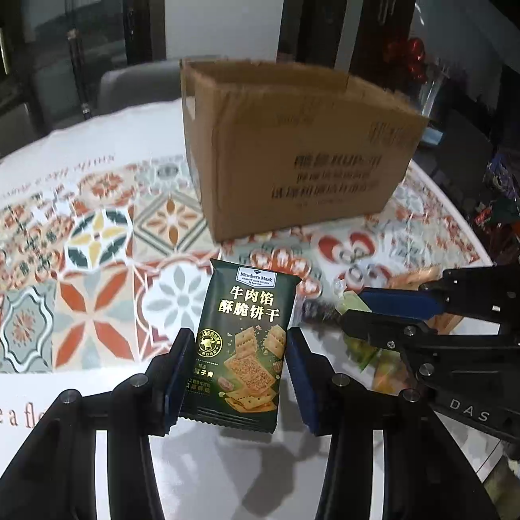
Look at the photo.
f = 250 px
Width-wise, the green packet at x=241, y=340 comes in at 4 centimetres.
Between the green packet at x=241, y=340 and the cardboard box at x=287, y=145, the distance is 14 centimetres.
